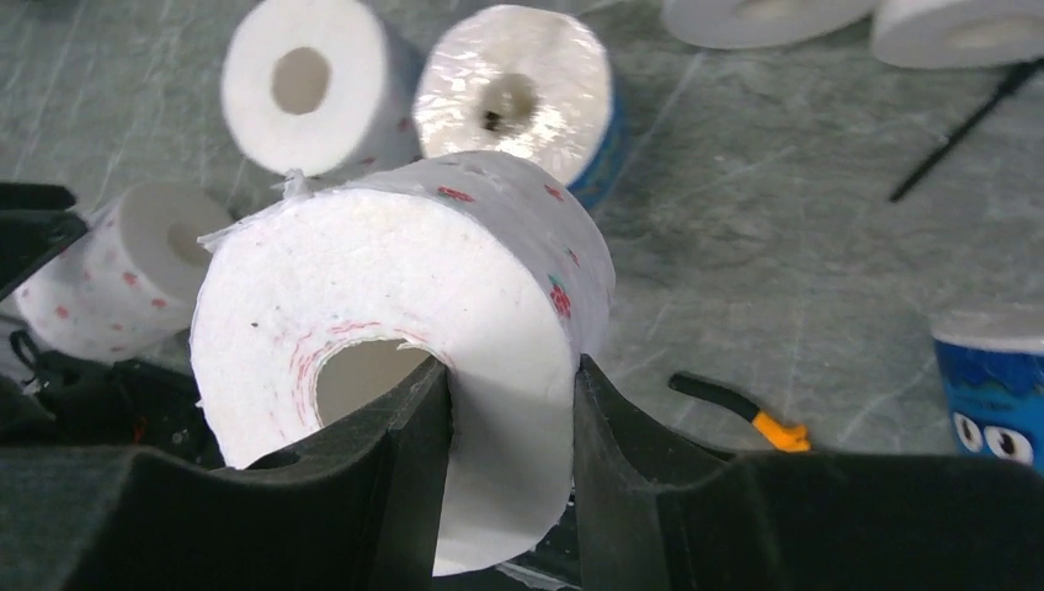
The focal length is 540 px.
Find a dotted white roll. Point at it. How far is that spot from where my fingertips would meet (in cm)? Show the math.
Where the fingertips would meet: at (511, 360), depth: about 14.9 cm
Dotted white roll: at (106, 301), depth: about 37.4 cm
Ahead = object depth - fingertip depth = 37.4 - 14.9 = 22.5 cm
Right of the fingertips: about -29.6 cm
Down from the fingertips: about -1.3 cm
Straight-line distance = sqrt(ahead^2 + right^2 + down^2) = sqrt(22.5^2 + (-29.6)^2 + (-1.3)^2) = 37.2 cm
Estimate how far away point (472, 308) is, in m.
0.122
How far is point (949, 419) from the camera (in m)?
0.301
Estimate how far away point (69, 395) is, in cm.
45.2
